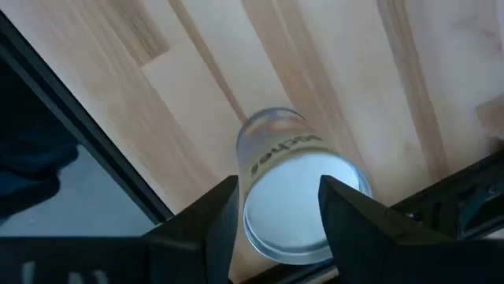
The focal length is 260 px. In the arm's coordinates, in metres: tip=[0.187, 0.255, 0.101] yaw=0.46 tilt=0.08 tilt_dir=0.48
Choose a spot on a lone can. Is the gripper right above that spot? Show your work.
Lone can: pixel (293, 188)
Spot straight below the gripper: (276, 174)
Error right in the picture ~ 0.008 m
Error up in the picture ~ -0.008 m
Picture right, in the arm's axes = (cos(yaw), sin(yaw)) = (cos(0.46), sin(0.46)) = (0.896, 0.444)
Picture up, in the arm's axes = (-sin(yaw), cos(yaw)) = (-0.444, 0.896)
Move = error right * picture right + error up * picture up = 0.008 * (0.896, 0.444) + (-0.008) * (-0.444, 0.896) = (0.011, -0.004) m
Target = tip + move = (0.187, 0.255) + (0.011, -0.004) = (0.198, 0.251) m
Distance to move = sqrt(0.011**2 + (-0.004)**2) = 0.012 m
Lined up (within 0.02 m)? 0.012 < 0.02, so yes
